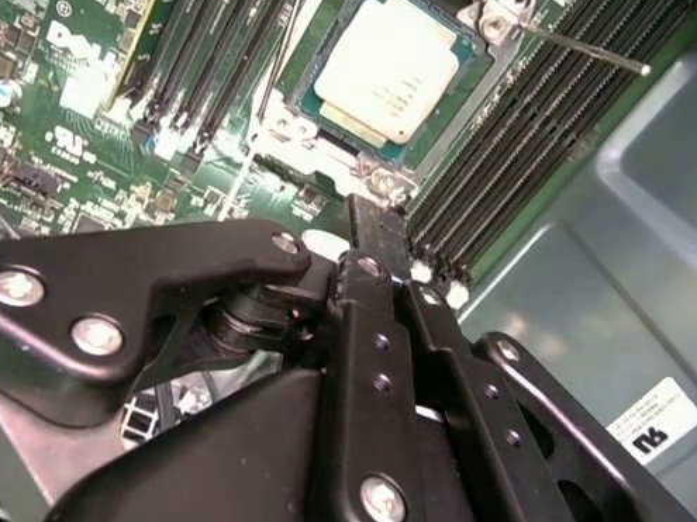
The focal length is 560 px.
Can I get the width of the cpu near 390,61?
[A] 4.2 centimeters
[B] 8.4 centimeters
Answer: [A] 4.2 centimeters
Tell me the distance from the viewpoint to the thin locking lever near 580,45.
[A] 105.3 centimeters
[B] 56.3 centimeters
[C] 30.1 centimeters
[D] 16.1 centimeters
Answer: [D] 16.1 centimeters
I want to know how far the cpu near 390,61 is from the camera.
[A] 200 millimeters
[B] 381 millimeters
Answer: [A] 200 millimeters
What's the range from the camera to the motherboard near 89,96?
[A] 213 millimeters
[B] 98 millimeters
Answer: [A] 213 millimeters
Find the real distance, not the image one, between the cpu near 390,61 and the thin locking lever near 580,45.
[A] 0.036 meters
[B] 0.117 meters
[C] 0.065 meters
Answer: [C] 0.065 meters
